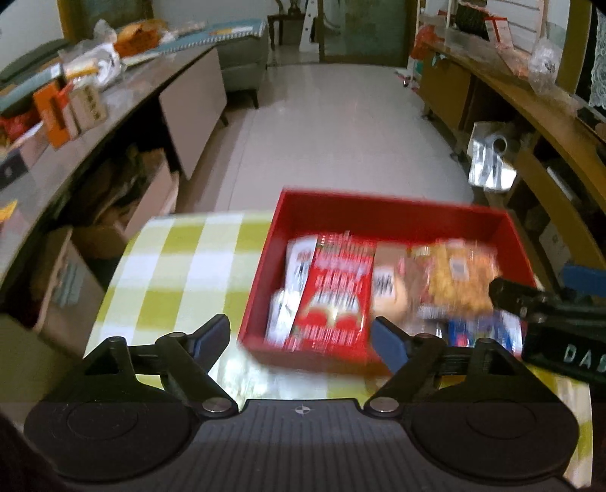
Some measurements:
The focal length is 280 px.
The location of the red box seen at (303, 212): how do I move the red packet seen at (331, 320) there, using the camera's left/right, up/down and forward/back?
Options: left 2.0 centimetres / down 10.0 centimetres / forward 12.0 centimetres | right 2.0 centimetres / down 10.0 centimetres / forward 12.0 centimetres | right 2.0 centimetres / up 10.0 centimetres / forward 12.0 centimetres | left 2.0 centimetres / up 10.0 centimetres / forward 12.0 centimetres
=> left 2.0 centimetres / up 10.0 centimetres / forward 12.0 centimetres
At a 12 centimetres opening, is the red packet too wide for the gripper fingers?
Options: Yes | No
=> No
